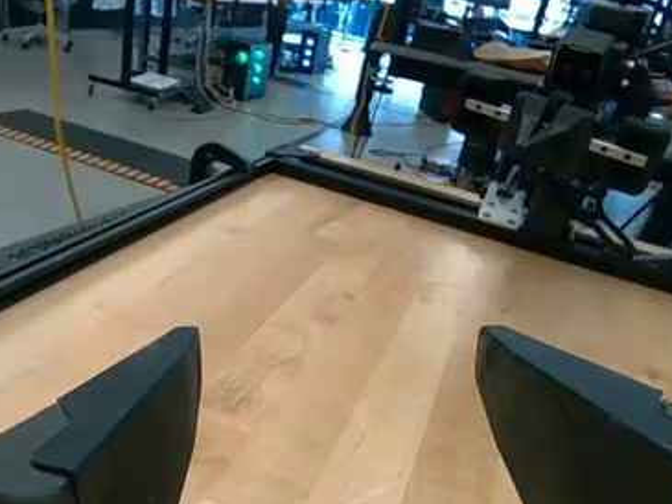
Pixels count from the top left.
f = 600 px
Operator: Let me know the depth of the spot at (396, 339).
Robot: Depth: 49.2cm.
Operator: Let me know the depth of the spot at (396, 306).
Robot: Depth: 54.7cm.
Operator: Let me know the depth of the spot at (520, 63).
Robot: Depth: 132.1cm.
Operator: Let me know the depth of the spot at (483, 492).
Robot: Depth: 35.6cm.
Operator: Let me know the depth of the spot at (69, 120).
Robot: Depth: 384.0cm.
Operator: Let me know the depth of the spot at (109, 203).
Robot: Depth: 277.9cm.
